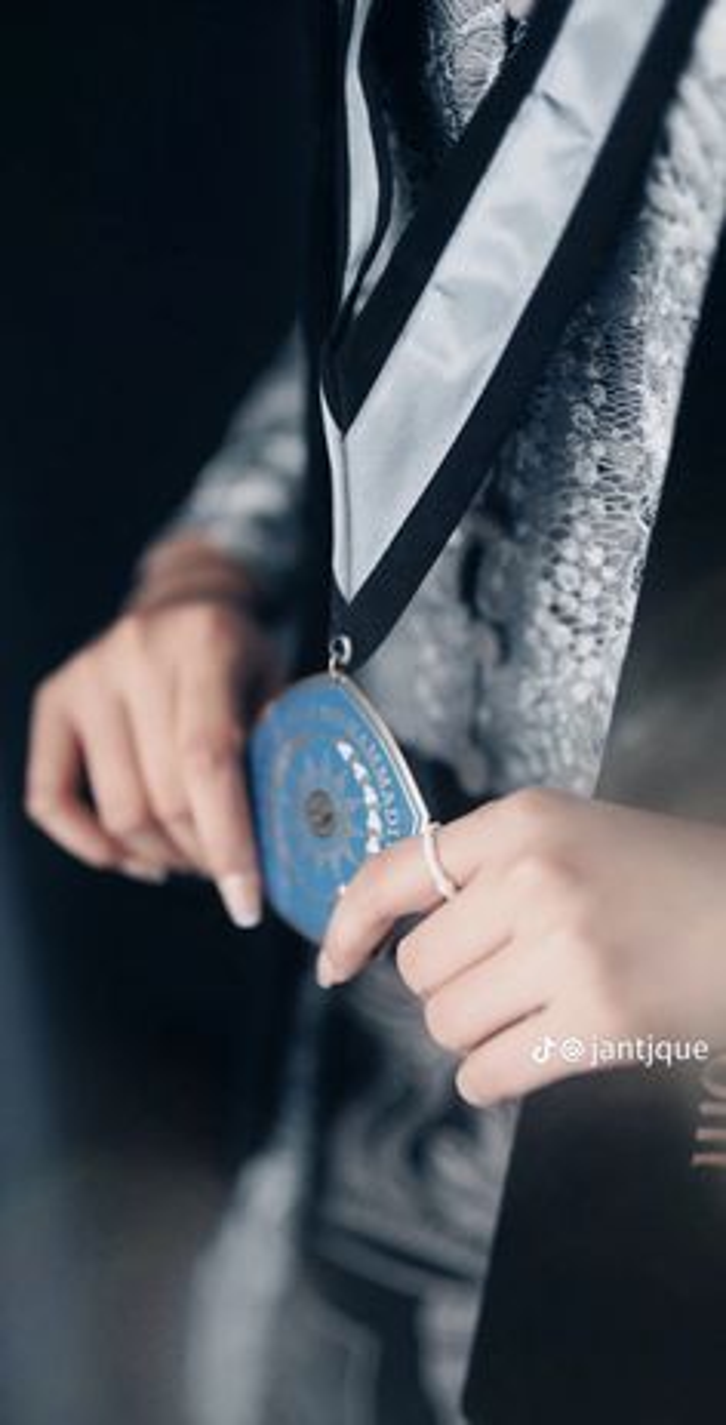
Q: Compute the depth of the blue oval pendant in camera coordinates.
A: 60.0 centimetres
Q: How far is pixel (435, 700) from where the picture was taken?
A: 61.9 centimetres
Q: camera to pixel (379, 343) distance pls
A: 56.3 centimetres
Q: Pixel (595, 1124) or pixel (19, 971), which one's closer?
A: pixel (595, 1124)
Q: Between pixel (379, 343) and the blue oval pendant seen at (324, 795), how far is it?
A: 12.7 centimetres
